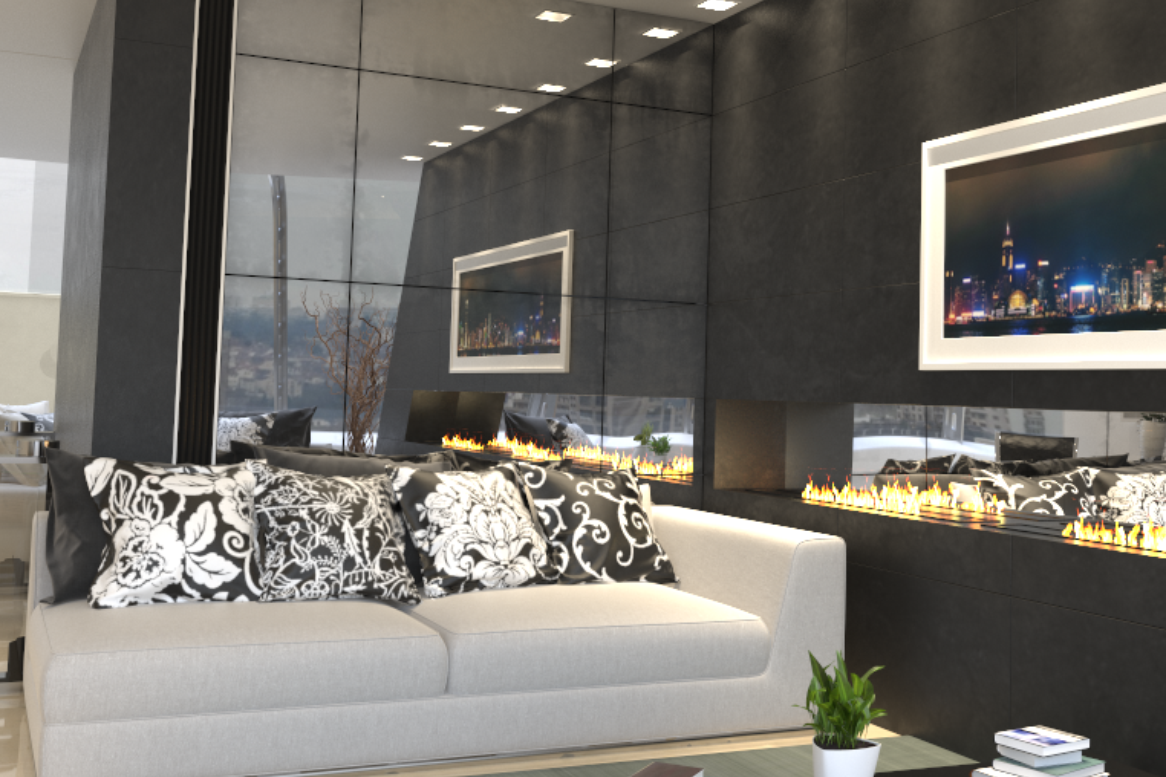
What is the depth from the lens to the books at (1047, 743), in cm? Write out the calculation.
Opposite edges: (994, 741), (1089, 741)
Physical span across the view ~ 23.8 cm
Apparent span = 1089 - 994 = 95 px
Focal length ~ 1360 px
Distance from the camera = focal length * physical span / apparent span = 1360 * 23.8 / 95 = 340.7 cm
